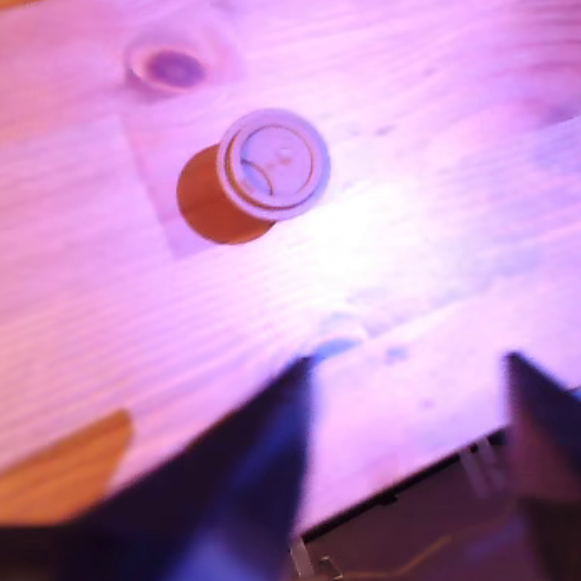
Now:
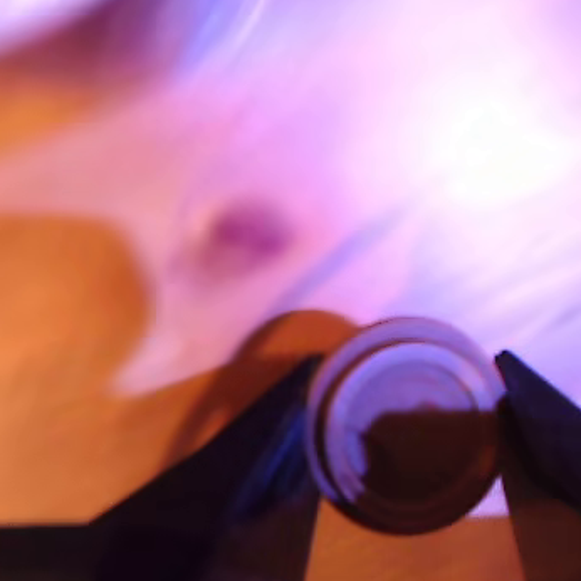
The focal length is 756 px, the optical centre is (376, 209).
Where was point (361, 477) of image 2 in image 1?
moved
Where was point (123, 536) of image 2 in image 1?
on the gripper
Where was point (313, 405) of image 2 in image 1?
on the gripper
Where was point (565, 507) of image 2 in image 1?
on the gripper
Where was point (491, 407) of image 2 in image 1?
on the gripper
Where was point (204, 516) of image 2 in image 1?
on the gripper
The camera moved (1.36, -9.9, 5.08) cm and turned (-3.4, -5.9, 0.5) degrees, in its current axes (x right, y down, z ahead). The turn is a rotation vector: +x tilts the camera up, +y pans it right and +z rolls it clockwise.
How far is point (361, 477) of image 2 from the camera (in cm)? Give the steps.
Same point in image 1: it moved, so can't triangulate
Estimated depth ≈ 10.2 cm
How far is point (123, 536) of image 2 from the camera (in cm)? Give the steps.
Same point in image 1: it moves with the camera, so can't triangulate
Estimated depth ≈ 5.6 cm
